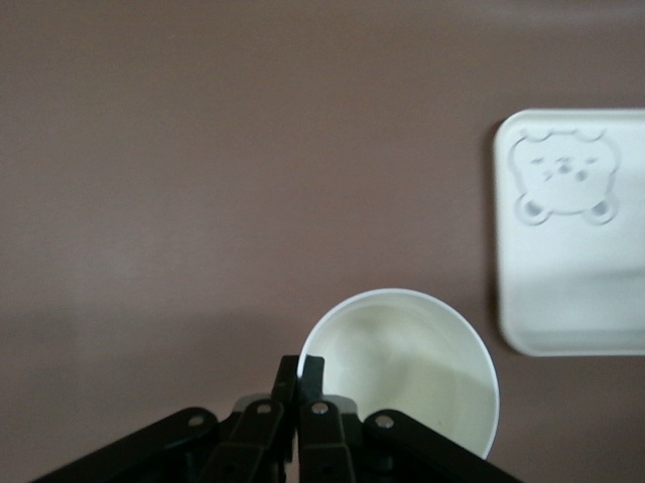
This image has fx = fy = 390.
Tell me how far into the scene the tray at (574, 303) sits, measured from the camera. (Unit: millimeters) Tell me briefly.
Seen from the camera, the tray at (574, 303) lies at a depth of 351 mm.
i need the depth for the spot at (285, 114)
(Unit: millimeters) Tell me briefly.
The depth of the spot at (285, 114) is 364 mm.
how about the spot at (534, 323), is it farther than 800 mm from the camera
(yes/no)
No
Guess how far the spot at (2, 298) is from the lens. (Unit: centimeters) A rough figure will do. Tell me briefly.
Seen from the camera, the spot at (2, 298) lies at a depth of 35 cm.
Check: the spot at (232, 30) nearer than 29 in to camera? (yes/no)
Yes
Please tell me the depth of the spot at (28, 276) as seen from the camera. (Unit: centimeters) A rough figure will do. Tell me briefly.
Measured from the camera, the spot at (28, 276) is 35 cm away.
